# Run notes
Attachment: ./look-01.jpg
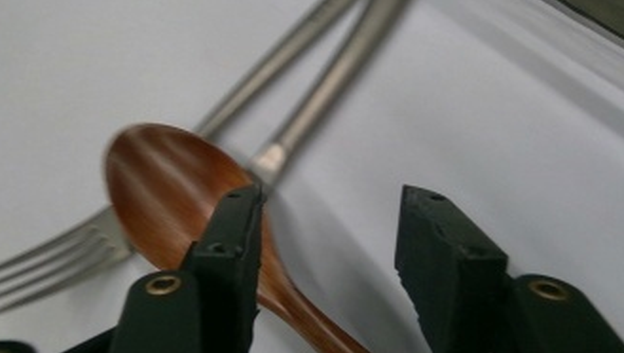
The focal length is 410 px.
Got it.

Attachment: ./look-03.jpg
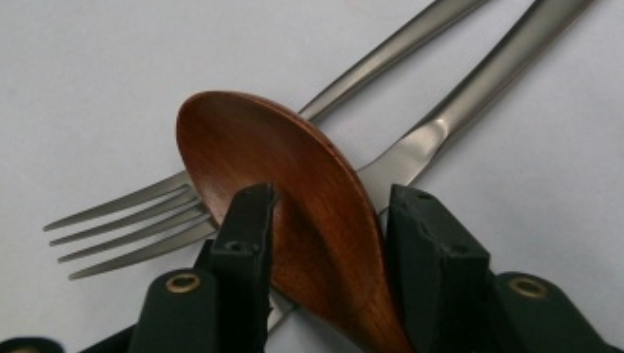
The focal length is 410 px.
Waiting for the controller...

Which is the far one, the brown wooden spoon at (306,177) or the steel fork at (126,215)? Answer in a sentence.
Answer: Of the brown wooden spoon at (306,177) and the steel fork at (126,215), the one with the larger depth is the steel fork.
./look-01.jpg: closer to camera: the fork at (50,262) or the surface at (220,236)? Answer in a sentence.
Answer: Measured from the camera, the closer of the fork at (50,262) and the surface at (220,236) is the surface at (220,236).
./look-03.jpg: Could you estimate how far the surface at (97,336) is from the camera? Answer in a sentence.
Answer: By my estimate, the surface at (97,336) is 11.0cm from the camera.
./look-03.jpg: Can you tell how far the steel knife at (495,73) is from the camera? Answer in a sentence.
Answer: The z-distance from the camera to the steel knife at (495,73) is 12.4cm.
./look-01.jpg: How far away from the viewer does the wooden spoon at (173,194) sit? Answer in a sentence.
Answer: The wooden spoon at (173,194) appears at a camera distance of 11.4cm.
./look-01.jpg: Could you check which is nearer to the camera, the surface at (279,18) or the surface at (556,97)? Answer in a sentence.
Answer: Between the surface at (279,18) and the surface at (556,97), the one closer to the camera is the surface at (556,97).
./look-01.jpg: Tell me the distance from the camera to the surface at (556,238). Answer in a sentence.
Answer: The depth of the surface at (556,238) is 12.6cm.
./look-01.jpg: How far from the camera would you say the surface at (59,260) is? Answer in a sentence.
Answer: Seen from the camera, the surface at (59,260) lies at a depth of 14.5cm.
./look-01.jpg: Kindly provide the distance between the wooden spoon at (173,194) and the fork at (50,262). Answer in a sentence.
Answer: In the real scene, the wooden spoon at (173,194) and the fork at (50,262) are separated by 7.1cm, point to point.
